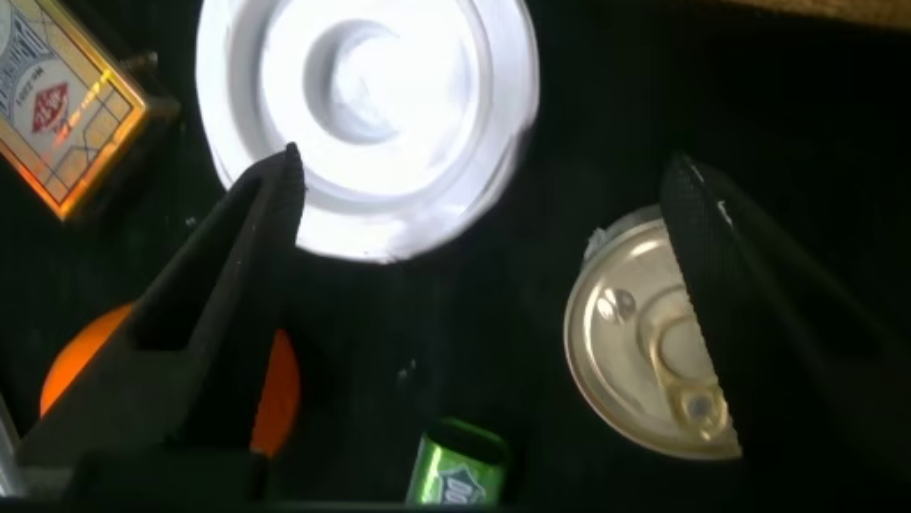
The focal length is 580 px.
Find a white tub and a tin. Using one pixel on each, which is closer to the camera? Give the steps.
White tub: at (365, 73), depth ≈ 17.4 cm
Tin: at (664, 344), depth ≈ 15.2 cm
Depths: 15.2 < 17.4
Closer to the camera: tin
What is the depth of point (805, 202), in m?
0.17
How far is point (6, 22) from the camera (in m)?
0.21
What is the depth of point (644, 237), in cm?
15.1
